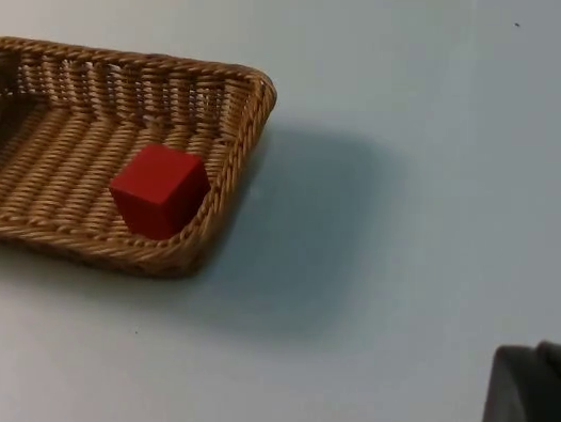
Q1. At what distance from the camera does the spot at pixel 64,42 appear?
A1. Close to 0.703 metres.

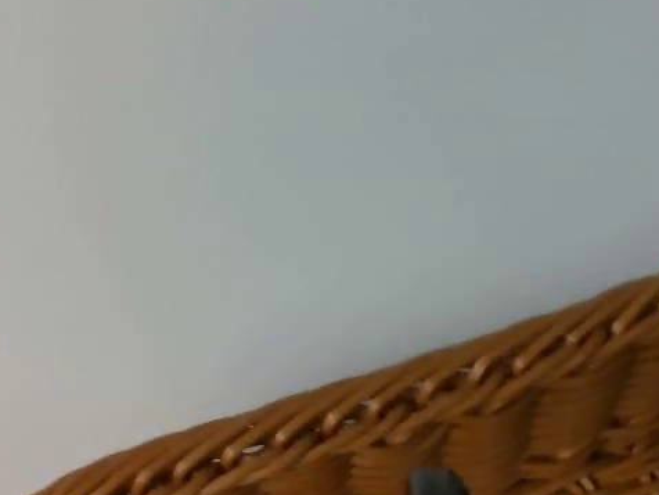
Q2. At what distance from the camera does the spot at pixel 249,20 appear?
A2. Close to 0.321 metres.

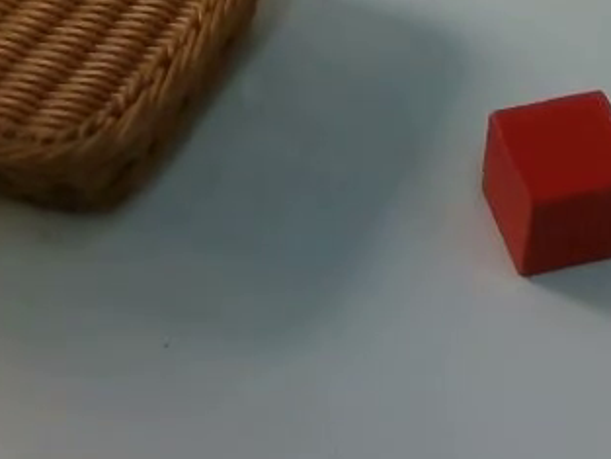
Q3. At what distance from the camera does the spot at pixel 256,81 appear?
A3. Close to 0.556 metres.

